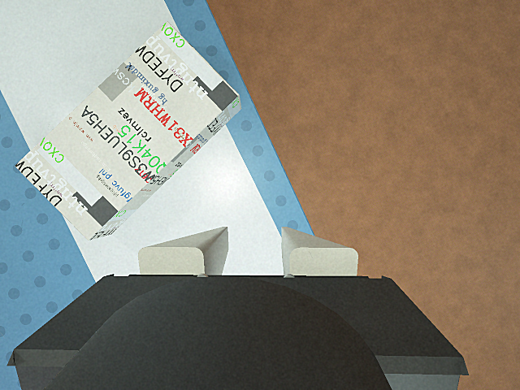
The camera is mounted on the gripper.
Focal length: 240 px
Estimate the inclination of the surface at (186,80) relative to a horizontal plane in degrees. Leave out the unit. 0
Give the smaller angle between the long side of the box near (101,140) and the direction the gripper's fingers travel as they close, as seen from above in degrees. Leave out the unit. 44
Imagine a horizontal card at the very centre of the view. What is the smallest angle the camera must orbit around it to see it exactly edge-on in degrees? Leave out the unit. 89
